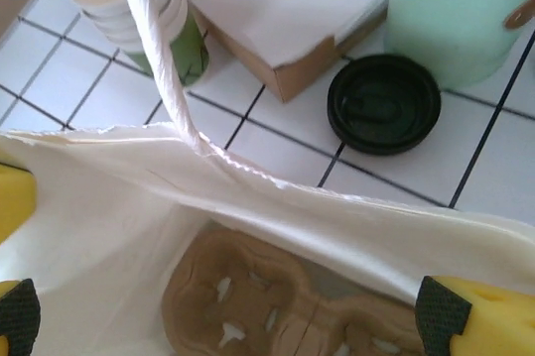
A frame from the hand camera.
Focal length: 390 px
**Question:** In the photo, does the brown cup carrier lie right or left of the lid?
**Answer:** Left

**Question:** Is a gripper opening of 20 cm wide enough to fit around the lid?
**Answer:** Yes

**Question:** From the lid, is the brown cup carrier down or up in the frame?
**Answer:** Down

